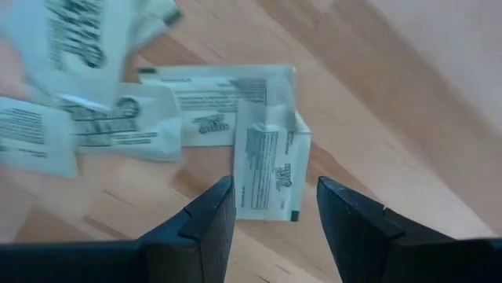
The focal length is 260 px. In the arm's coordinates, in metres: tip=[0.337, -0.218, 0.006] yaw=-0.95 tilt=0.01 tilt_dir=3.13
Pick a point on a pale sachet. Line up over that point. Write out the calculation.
Pale sachet: at (37, 140)
Going straight down, the gripper lands at: (277, 172)
Error right in the picture ≈ -0.101 m
Error up in the picture ≈ 0.020 m
Picture right, in the arm's axes = (cos(yaw), sin(yaw)) = (cos(-0.95), sin(-0.95)) = (0.582, -0.813)
Picture up, in the arm's axes = (-sin(yaw), cos(yaw)) = (0.813, 0.582)
Move = error right × picture right + error up × picture up = -0.101 × (0.582, -0.813) + 0.020 × (0.813, 0.582) = (-0.043, 0.094) m
Goal = tip + move = (0.337, -0.218) + (-0.043, 0.094) = (0.294, -0.124) m
Distance to move = √((-0.043)² + 0.094²) = 0.103 m
Already lined up (within 0.02 m)? 0.103 ≥ 0.02, so no
